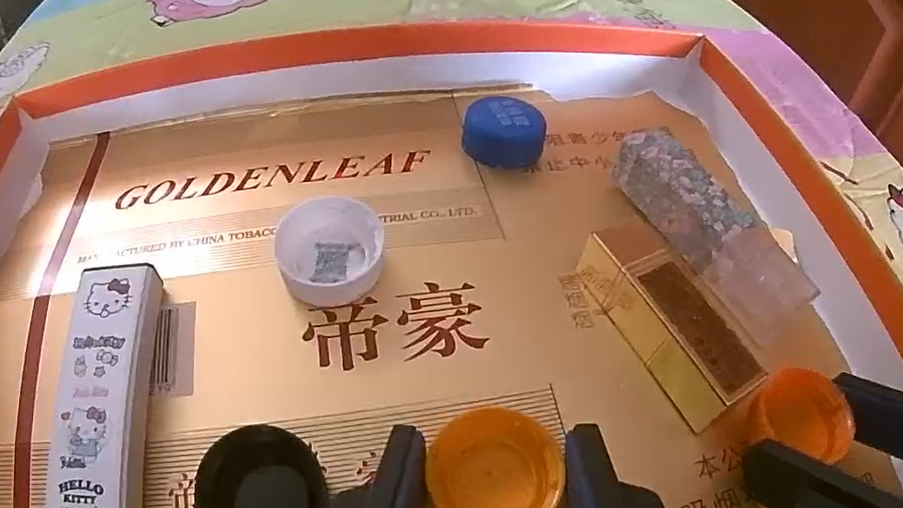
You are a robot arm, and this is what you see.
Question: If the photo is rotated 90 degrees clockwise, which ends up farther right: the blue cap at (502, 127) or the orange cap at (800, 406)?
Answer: The blue cap.

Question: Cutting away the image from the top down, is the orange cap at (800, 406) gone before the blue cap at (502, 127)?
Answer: No.

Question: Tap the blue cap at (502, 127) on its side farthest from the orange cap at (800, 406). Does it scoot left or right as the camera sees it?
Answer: Right.

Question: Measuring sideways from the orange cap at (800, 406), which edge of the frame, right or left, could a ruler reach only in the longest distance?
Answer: Left.

